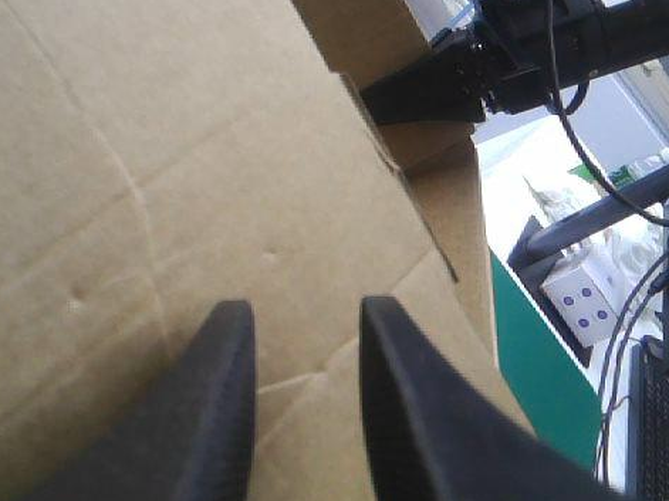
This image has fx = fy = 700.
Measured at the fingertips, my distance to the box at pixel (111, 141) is 2 in.
